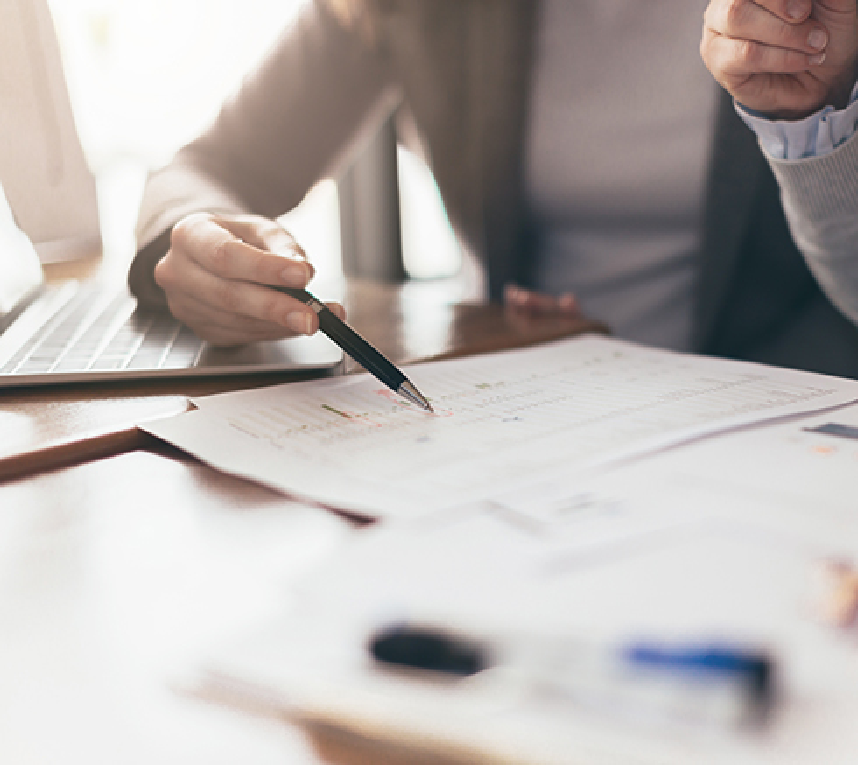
farther item, the blue pen at pixel [597, 671] vs the spot at [300, 506]: The spot at [300, 506]
closer to viewer the spot at [832, 639] vs the black pen at pixel [359, 349]: The spot at [832, 639]
the spot at [14, 226] vs the spot at [783, 582] closest: The spot at [783, 582]
measured distance the blue pen at pixel [597, 671] to the black pen at pixel [359, 349]: 25.7 cm
range the spot at [783, 582] to the spot at [300, 506]: 16.8 cm
d(the spot at [832, 639], the spot at [14, 226]): 49.4 cm
